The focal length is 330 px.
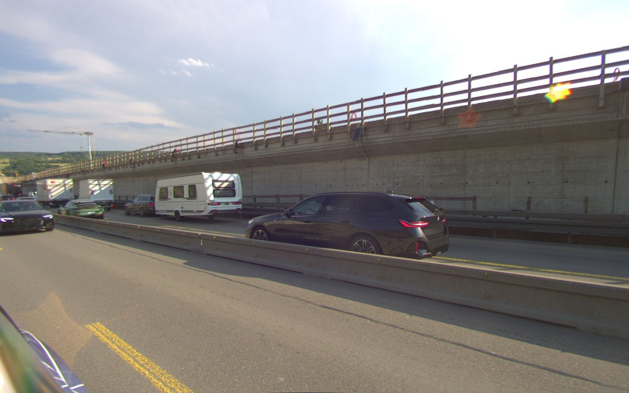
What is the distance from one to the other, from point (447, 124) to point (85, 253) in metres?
13.9

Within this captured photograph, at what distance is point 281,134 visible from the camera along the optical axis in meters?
20.6

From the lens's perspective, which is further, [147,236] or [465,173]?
[465,173]

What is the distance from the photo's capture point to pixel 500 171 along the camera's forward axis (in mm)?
13743

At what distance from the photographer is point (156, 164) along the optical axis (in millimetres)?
32893

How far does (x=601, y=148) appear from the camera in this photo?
38.2 ft

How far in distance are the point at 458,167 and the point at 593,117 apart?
4923 millimetres

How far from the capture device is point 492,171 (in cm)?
1394

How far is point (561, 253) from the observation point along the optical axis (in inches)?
313

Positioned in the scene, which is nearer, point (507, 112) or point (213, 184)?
point (507, 112)

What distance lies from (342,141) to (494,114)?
7.30 metres

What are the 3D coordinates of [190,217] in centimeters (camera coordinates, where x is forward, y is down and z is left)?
(1775, 117, 647)

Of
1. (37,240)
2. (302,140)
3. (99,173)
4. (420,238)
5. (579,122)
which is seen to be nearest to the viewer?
(420,238)

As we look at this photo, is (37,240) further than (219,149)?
No

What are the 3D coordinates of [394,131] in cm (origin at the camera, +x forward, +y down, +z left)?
(1568, -298, -407)

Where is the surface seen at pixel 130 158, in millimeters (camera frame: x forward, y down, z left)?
(37108, -4060, 20380)

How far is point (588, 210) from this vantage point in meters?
10.8

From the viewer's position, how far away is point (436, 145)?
14949 mm

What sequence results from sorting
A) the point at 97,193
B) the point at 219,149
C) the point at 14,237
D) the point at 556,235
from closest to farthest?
the point at 556,235 < the point at 14,237 < the point at 219,149 < the point at 97,193

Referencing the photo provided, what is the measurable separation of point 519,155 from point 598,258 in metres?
6.97

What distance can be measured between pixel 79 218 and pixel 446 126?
1775 centimetres

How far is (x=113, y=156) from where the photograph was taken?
40.7 metres

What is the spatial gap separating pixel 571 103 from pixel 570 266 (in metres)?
7.62
